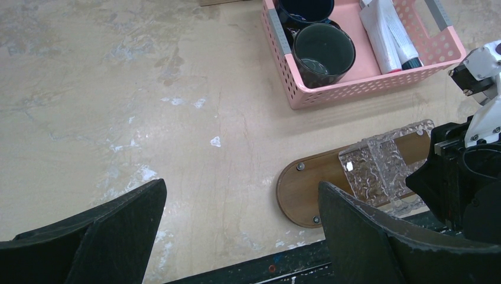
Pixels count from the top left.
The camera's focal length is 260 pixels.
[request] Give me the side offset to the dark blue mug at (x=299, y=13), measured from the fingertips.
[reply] Right by 7.6cm.
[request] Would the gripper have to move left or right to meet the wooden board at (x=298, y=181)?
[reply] Right.
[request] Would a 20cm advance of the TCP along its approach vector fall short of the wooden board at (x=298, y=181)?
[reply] No.
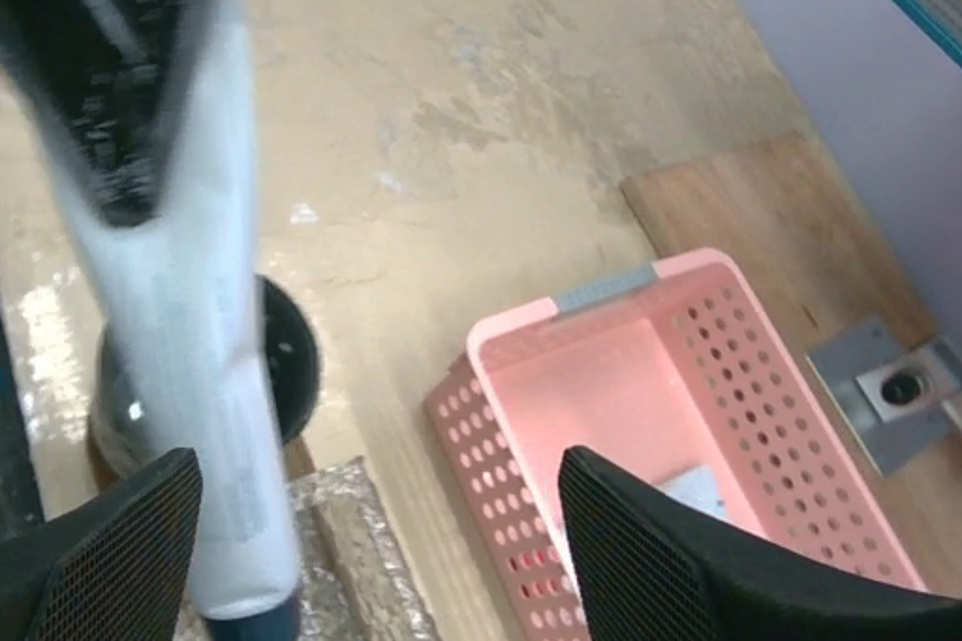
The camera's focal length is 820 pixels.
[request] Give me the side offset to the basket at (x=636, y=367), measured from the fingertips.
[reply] Right by 16.9cm.
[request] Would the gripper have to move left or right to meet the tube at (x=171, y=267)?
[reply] Left.
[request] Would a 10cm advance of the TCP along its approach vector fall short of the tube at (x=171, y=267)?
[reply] No.
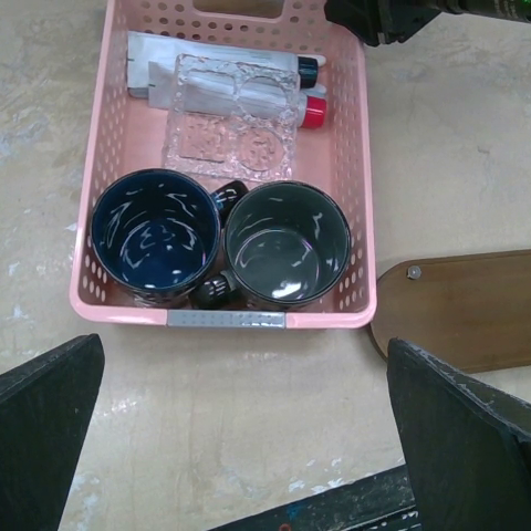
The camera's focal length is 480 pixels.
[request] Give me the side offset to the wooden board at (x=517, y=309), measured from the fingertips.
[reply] Right by 22.4cm.
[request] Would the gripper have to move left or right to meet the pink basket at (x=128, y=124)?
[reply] Left.
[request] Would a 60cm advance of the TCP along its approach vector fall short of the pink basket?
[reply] No.
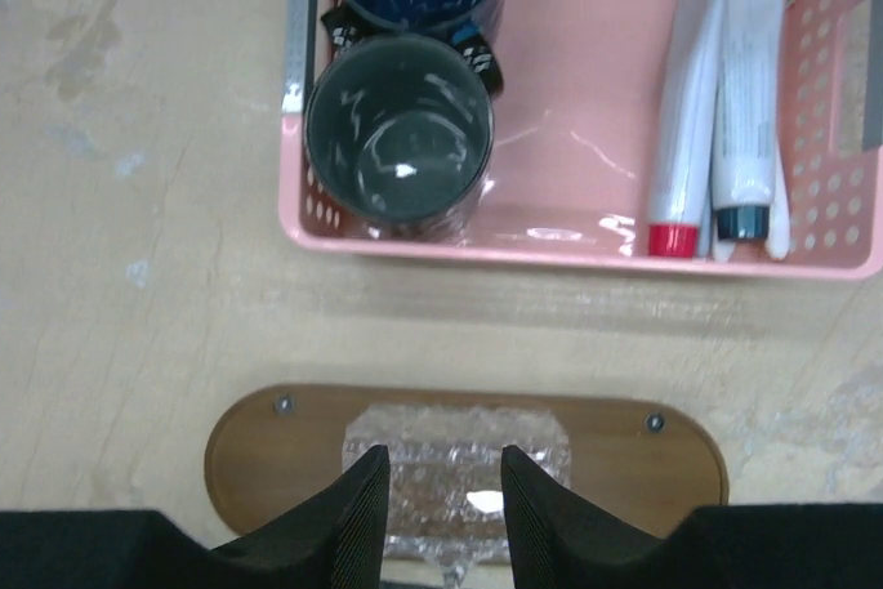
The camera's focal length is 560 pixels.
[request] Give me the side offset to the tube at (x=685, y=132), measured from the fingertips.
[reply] Right by 13.4cm.
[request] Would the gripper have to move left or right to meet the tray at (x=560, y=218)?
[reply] Right.
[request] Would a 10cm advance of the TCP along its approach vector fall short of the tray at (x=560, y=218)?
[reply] Yes.
